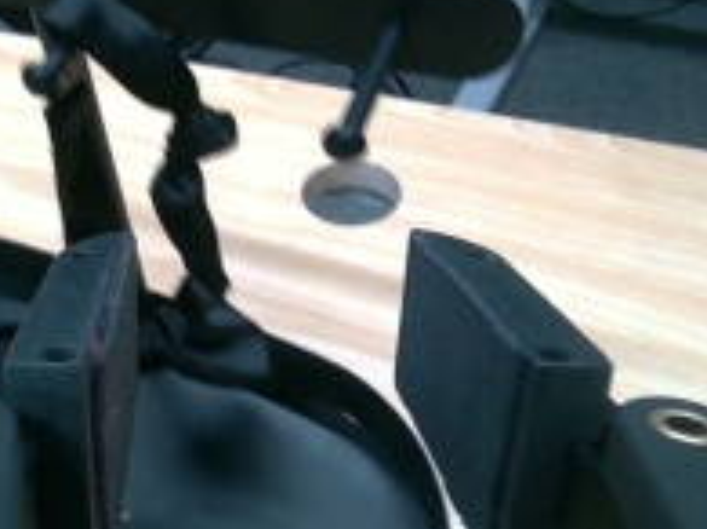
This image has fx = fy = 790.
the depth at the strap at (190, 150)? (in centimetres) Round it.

The depth is 19 centimetres.

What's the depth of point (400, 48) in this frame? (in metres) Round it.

Estimated at 0.17 metres.

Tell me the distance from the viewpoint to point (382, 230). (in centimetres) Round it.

Looks like 39 centimetres.

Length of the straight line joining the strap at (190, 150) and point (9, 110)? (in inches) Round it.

Close to 13 inches.

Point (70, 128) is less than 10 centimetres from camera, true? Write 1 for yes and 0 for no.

0

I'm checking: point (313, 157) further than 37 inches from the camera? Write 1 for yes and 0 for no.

0

